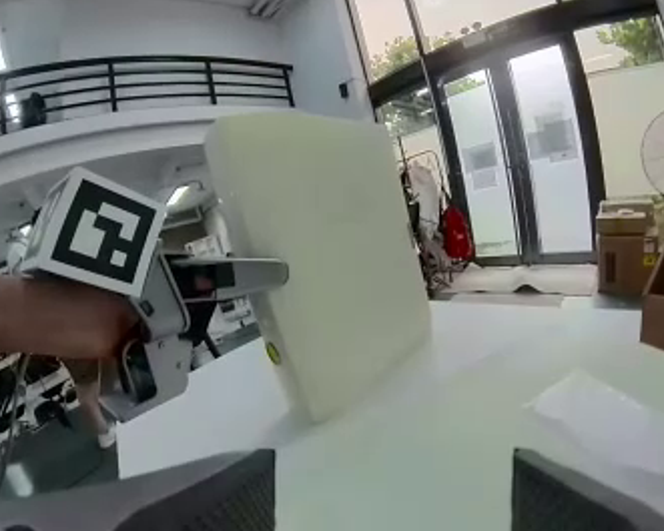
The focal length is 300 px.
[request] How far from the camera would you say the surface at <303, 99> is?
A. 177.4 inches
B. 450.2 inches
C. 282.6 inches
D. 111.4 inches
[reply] A
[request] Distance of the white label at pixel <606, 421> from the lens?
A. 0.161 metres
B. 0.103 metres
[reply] A
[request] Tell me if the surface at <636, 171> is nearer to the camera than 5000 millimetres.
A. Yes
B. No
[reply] A
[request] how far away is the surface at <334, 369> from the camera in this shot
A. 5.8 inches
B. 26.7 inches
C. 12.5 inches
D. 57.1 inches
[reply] C
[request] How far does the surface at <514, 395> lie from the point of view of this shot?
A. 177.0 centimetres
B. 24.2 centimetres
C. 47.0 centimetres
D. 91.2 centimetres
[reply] B
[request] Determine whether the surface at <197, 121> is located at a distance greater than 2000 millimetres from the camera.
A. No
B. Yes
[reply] B
